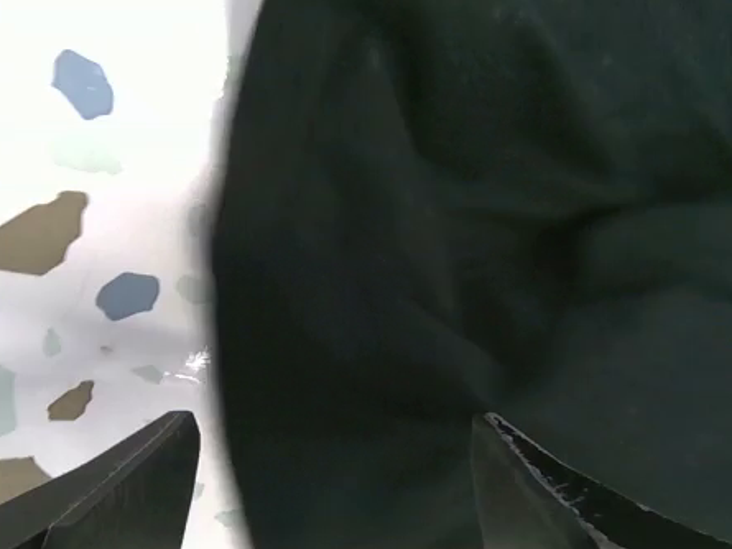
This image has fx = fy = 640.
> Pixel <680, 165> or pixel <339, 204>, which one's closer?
Pixel <339, 204>.
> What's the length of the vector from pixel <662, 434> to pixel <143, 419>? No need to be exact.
0.20 metres.
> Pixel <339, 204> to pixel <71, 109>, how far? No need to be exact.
0.07 metres.
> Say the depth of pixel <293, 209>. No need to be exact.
0.18 metres.
